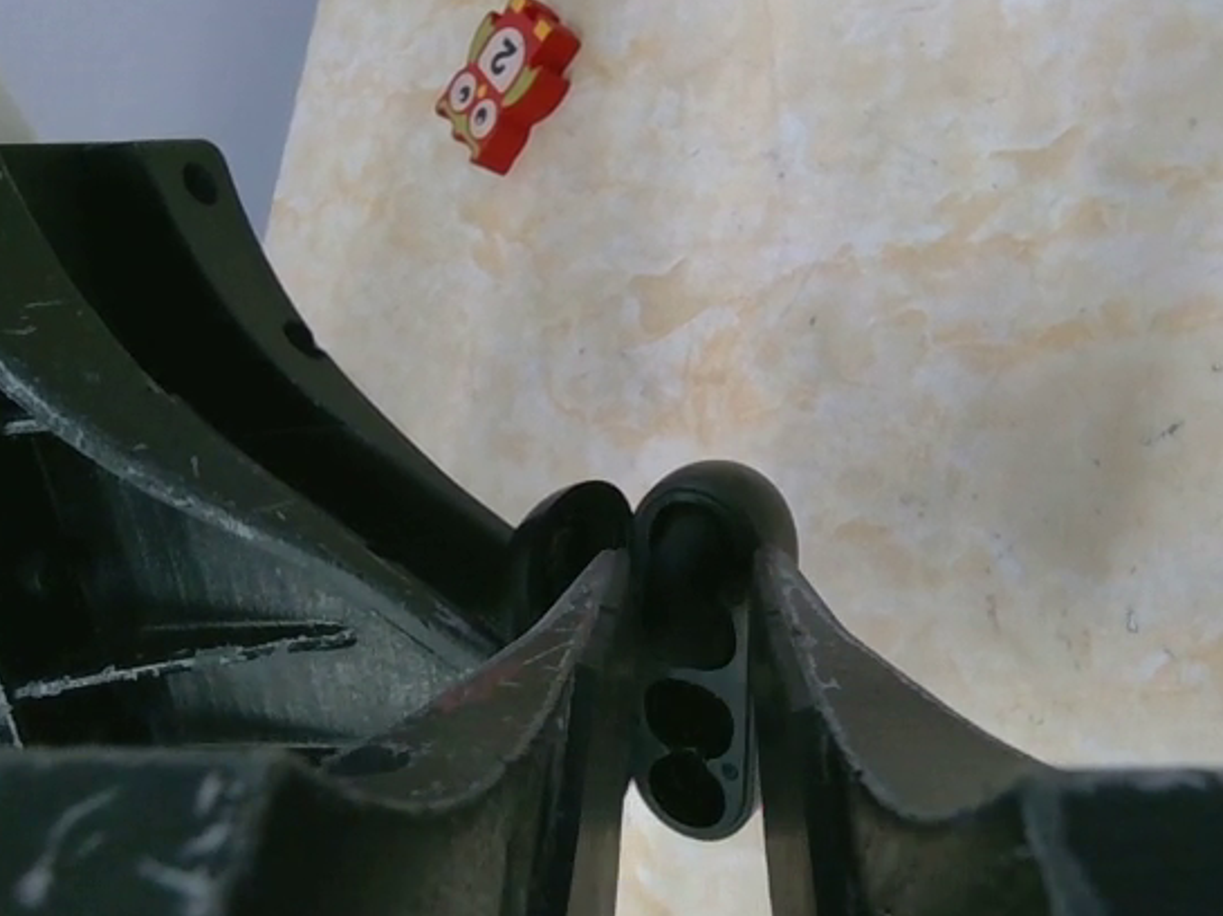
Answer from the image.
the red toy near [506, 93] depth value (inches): 16.7
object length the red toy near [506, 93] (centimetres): 6.8
